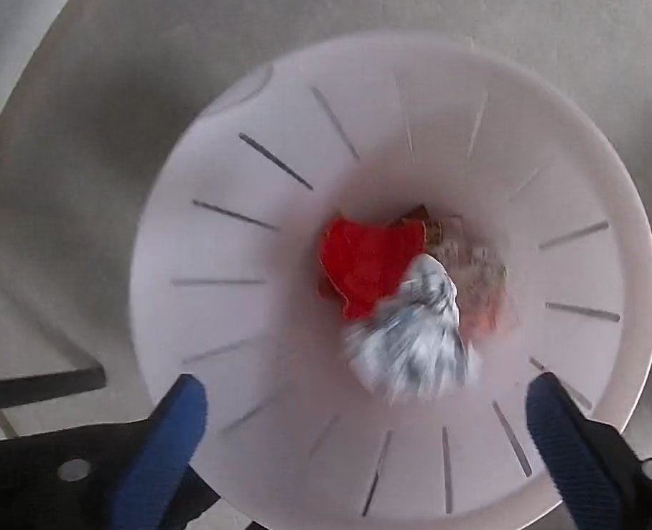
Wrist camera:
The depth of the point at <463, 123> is 9.1 inches.
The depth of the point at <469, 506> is 8.0 inches.
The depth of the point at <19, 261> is 34.6 inches.
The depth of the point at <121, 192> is 31.4 inches.
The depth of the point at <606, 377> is 7.6 inches.
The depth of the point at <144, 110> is 31.1 inches.
